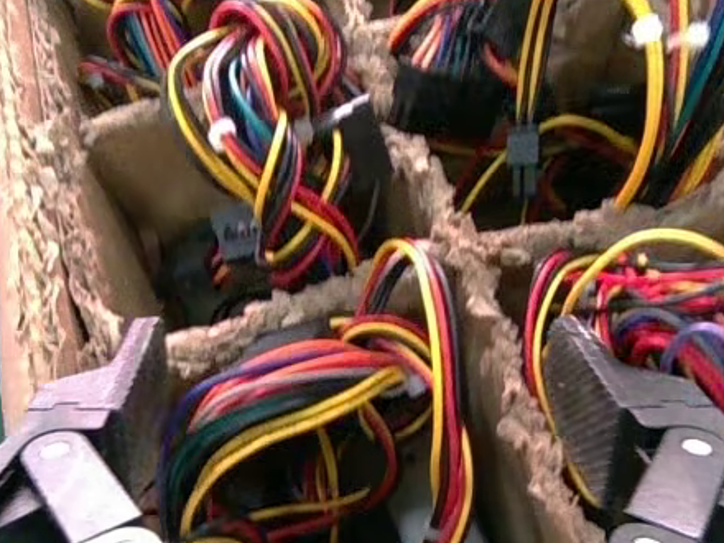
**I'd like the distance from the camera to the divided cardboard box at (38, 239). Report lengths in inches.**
approximately 7 in

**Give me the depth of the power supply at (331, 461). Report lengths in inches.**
approximately 7 in

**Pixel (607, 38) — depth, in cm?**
approximately 25 cm

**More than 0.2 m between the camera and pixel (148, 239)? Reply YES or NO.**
YES

